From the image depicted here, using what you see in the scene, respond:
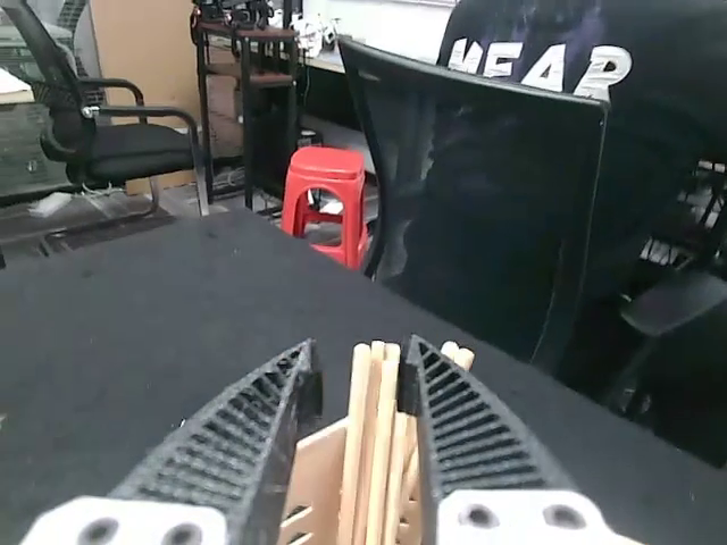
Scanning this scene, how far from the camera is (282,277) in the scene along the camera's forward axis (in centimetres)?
53.9

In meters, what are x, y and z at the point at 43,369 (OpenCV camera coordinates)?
(-0.247, 0.082, 0.409)

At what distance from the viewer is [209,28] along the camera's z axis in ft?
5.95

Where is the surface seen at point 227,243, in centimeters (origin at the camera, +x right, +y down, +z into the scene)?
(-14.8, -2.5, 58.9)

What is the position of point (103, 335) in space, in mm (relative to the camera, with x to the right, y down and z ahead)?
(-218, 60, 445)

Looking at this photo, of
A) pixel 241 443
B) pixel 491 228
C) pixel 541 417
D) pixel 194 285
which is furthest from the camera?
pixel 491 228

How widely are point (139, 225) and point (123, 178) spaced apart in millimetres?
334

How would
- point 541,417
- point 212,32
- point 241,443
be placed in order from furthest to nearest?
point 212,32
point 541,417
point 241,443

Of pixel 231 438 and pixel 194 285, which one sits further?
pixel 194 285

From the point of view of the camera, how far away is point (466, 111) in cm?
62.7

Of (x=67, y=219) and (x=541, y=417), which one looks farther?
(x=67, y=219)

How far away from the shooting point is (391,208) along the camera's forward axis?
0.80m

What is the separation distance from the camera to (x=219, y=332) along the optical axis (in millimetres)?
459

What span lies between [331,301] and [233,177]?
1.79m

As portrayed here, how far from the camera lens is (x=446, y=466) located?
89 millimetres

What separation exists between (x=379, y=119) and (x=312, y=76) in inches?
56.78

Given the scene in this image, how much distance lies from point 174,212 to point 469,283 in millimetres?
1473

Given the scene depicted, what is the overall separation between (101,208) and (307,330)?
171.6 centimetres

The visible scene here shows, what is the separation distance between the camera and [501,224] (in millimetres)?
668

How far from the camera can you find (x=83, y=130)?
1.46 metres

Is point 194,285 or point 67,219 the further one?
point 67,219

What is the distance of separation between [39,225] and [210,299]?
5.240ft

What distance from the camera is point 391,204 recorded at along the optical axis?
796 millimetres
